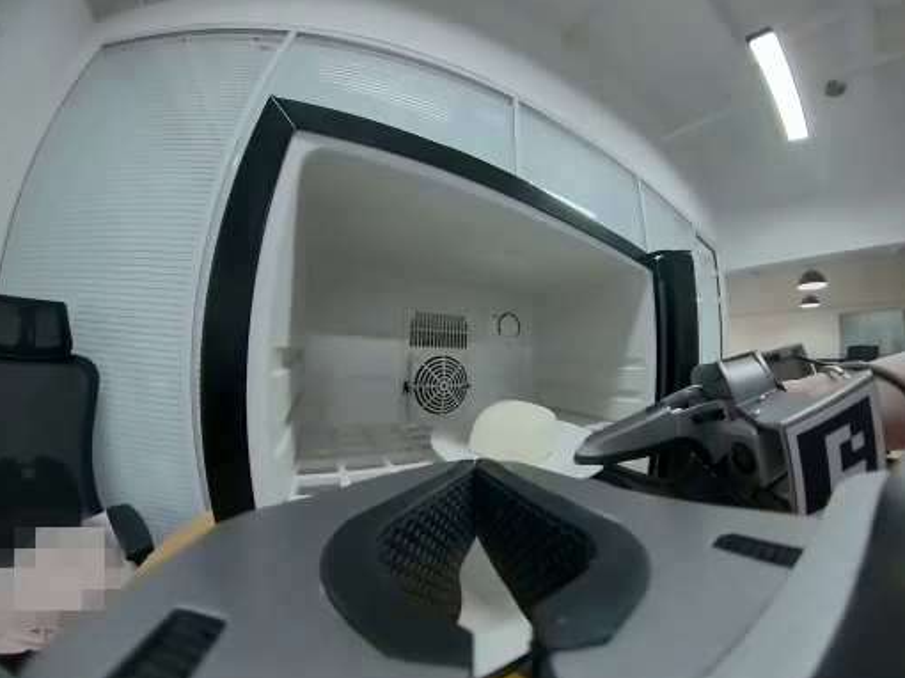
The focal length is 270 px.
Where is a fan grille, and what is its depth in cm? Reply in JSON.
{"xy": [442, 384], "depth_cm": 34.8}
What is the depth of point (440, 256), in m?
0.250
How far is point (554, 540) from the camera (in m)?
0.064
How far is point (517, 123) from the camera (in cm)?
105.0
